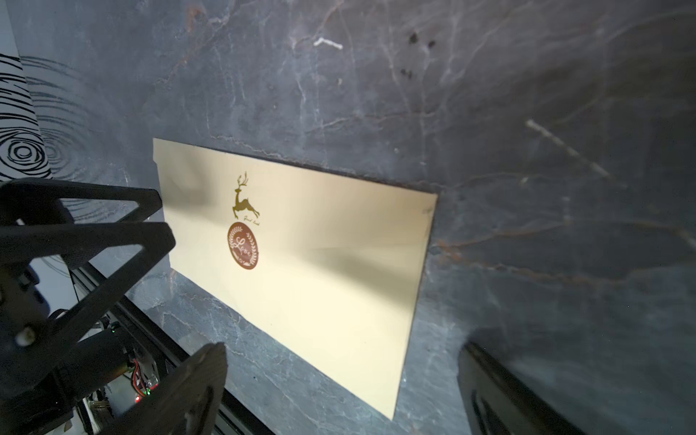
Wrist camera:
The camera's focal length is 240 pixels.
Forward distance along the gripper's axis, fingertips to the cream envelope at 313,263? In centimeters, please. Leave out the unit.
4.4
Q: in the end effector's frame, how should the end effector translate to align with the cream envelope at 313,263? In centimeters, please. Leave out the unit. Count right and up as positive.
-1.6, +0.9
